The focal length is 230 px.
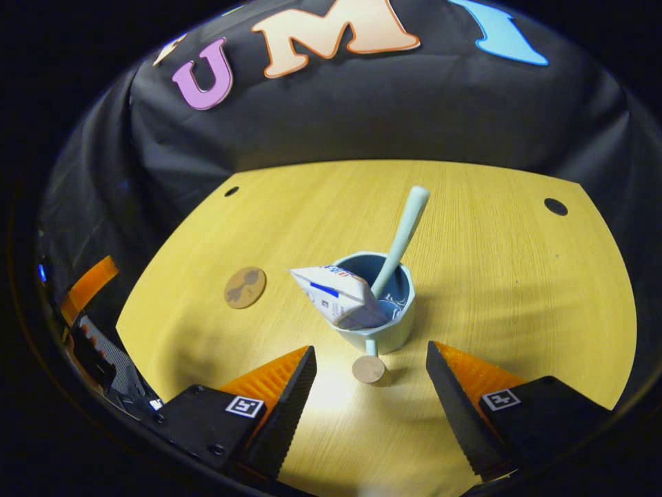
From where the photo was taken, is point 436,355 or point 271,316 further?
point 271,316

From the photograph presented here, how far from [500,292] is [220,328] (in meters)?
0.417

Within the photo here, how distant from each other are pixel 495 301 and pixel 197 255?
598mm

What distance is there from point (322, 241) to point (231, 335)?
231mm

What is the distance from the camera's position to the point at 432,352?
0.413ft

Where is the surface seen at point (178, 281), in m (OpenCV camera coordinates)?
(-0.367, 0.082, 0.430)

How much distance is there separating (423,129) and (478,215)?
26.8 cm

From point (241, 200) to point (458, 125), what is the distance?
609 mm

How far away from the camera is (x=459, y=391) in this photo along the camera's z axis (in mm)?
70

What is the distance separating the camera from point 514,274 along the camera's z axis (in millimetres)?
222

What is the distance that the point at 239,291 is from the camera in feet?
1.143

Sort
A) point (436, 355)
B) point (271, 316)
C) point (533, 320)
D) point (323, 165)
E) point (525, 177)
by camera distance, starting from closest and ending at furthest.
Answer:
point (436, 355) < point (533, 320) < point (271, 316) < point (525, 177) < point (323, 165)

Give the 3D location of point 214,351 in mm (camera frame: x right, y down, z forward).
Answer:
(-192, 176, 280)

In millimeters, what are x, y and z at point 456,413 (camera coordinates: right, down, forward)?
(53, 87, 62)

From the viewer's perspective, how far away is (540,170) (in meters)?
0.334

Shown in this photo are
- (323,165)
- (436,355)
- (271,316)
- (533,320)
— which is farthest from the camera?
(323,165)

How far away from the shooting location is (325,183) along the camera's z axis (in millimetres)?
528

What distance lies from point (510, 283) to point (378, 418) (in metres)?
0.250

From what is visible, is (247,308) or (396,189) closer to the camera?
(247,308)

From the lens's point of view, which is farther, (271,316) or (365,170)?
(365,170)

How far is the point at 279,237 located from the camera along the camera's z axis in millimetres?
425

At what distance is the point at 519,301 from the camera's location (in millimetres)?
194

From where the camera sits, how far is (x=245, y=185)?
689 millimetres
